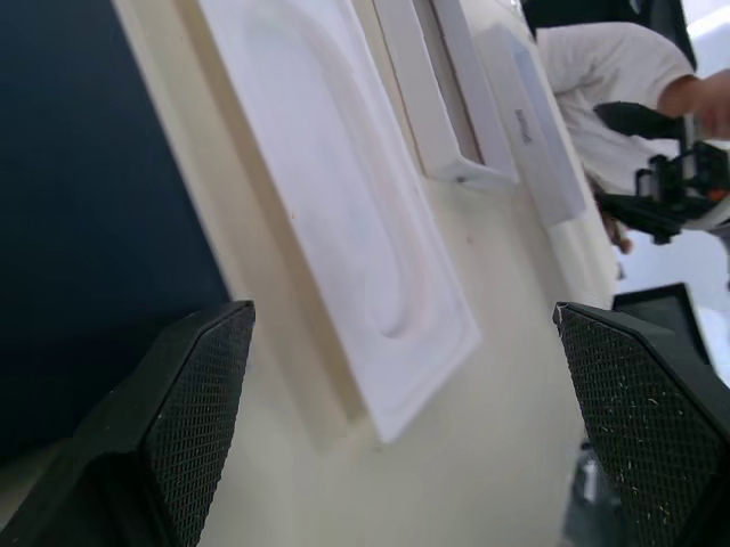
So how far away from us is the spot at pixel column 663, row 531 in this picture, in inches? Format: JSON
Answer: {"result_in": 2.5}
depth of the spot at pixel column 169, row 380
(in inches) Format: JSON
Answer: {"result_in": 2.5}
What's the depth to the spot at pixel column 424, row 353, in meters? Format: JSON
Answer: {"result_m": 0.169}
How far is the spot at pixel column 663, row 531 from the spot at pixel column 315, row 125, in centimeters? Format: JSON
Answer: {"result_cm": 14.8}
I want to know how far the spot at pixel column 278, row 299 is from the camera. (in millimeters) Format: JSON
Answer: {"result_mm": 127}
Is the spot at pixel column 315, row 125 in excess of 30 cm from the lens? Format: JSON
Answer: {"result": false}
